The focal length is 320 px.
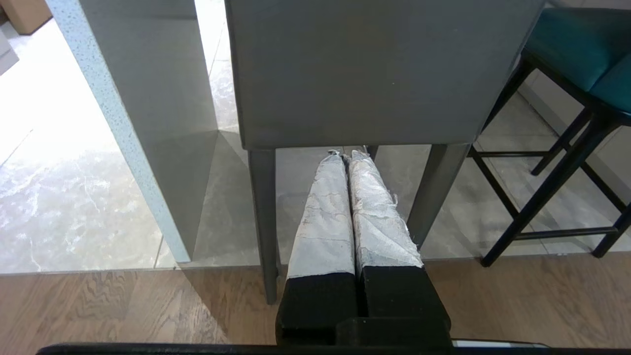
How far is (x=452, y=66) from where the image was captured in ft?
1.355

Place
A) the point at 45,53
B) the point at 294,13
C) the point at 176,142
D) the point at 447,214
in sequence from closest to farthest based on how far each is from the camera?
the point at 294,13 → the point at 176,142 → the point at 447,214 → the point at 45,53

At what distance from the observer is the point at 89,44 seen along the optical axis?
0.443 meters

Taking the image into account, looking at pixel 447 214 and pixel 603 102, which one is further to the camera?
pixel 447 214

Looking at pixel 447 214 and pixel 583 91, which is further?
pixel 447 214

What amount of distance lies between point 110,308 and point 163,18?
0.697m

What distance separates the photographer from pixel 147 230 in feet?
3.113

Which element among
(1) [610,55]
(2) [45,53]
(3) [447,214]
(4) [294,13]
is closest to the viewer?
(4) [294,13]

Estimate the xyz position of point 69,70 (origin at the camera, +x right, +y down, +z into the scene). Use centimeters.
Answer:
(-115.5, -50.8, 149.8)

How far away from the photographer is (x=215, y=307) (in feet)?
2.676

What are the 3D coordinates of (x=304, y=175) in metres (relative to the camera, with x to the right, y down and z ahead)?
(-0.041, -0.012, 1.140)

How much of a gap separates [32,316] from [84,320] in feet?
0.392

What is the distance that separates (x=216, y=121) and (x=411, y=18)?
108.3 centimetres

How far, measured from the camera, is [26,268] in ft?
2.758

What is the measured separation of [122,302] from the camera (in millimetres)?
801

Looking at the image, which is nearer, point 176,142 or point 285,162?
point 176,142

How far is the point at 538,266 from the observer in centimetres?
96.3

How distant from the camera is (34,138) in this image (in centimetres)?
117.6

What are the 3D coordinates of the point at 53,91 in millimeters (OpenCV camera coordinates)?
(-1127, -373, 1376)

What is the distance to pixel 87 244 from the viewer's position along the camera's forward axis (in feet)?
2.960

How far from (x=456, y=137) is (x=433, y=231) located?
580 mm

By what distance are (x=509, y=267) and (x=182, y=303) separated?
931 mm

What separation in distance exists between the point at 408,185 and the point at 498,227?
1.033ft
